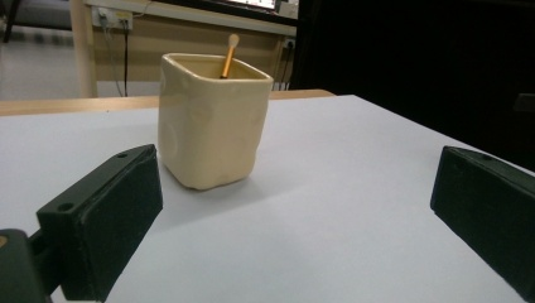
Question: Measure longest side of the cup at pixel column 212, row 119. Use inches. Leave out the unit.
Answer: 5.4

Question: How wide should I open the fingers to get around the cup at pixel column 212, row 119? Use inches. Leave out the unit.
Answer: 3.8

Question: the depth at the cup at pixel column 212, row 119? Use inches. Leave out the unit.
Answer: 8.7

